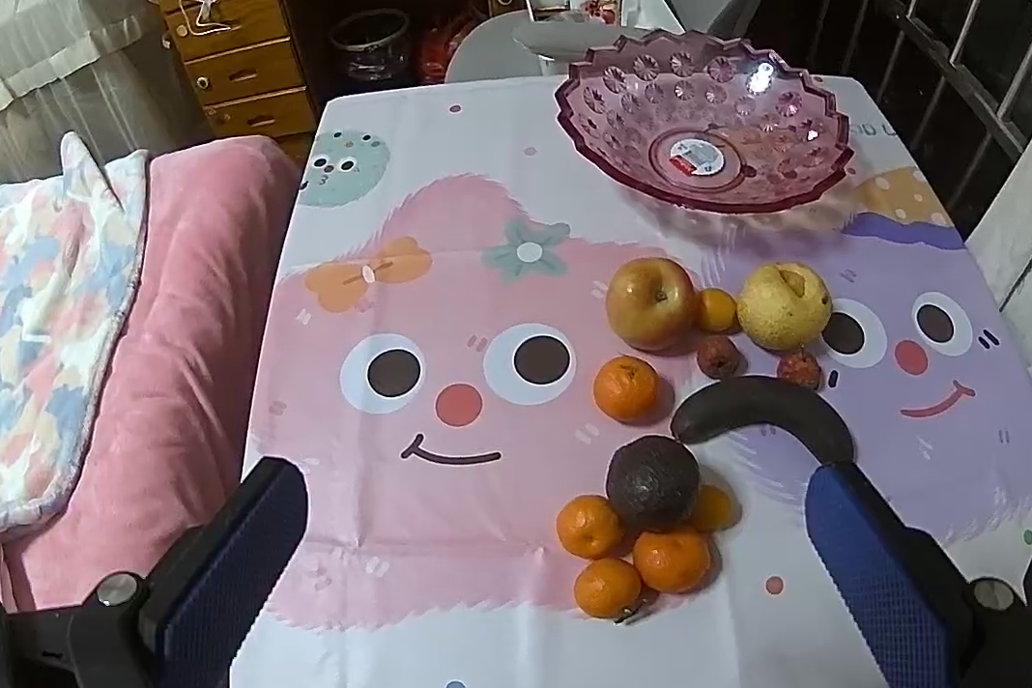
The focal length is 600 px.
Input: Is the apple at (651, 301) narrow enough for fingers limited to a 0.13 m opening?
Output: yes
Input: Toward the dark avocado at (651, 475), does the apple need to move up or down in the image?
Output: down
Input: In this photo, which way must the dark avocado travel vertically to reach the yellow pear: up or down?
Output: up
